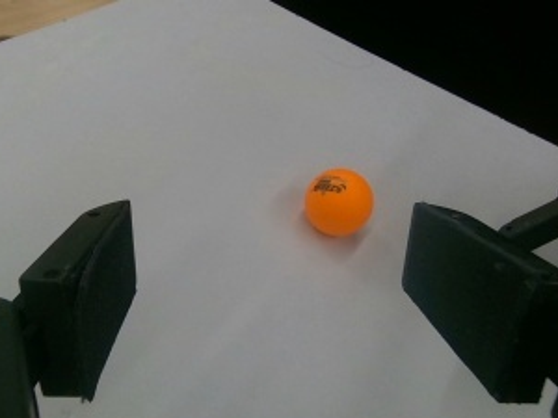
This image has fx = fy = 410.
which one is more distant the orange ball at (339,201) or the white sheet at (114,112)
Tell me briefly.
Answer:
It's the white sheet.
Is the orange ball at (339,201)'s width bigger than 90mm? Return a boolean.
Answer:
False
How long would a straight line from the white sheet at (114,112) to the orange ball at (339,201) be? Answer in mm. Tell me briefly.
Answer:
They're about 169mm apart.
